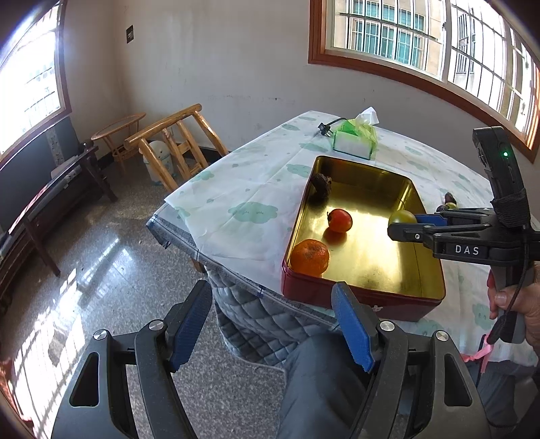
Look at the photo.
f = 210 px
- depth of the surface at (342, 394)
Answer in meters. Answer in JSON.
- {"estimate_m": 0.166}
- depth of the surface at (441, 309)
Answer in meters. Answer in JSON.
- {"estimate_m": 0.180}
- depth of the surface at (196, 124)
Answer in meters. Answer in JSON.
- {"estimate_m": 1.475}
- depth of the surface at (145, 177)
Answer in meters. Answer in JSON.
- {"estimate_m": 1.582}
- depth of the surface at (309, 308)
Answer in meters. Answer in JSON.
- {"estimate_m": 0.208}
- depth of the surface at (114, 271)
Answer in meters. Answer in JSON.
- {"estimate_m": 0.912}
